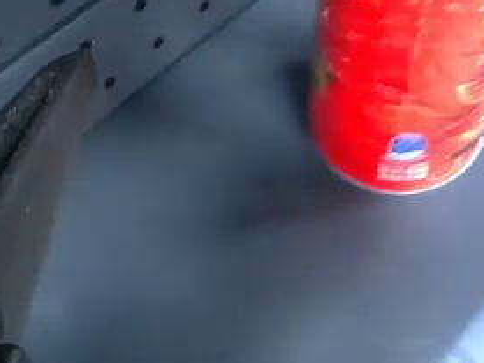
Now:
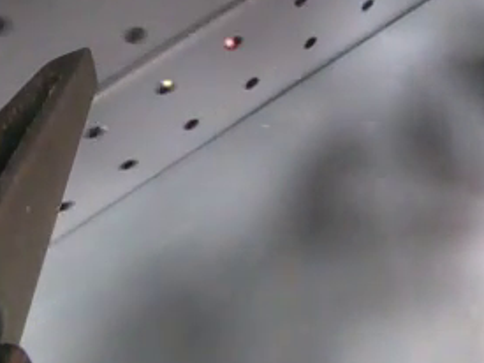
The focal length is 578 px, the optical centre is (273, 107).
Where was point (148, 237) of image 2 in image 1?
hidden
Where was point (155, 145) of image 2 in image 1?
hidden
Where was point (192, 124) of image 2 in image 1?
hidden
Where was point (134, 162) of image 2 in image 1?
out of view
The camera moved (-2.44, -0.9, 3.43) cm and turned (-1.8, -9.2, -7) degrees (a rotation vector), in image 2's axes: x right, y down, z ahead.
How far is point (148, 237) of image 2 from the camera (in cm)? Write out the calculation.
Same point in image 1: hidden, so can't triangulate
Depth by eye ≈ 18.5 cm
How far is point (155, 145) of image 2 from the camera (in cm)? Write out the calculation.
Same point in image 1: hidden, so can't triangulate
Depth by eye ≈ 18.3 cm
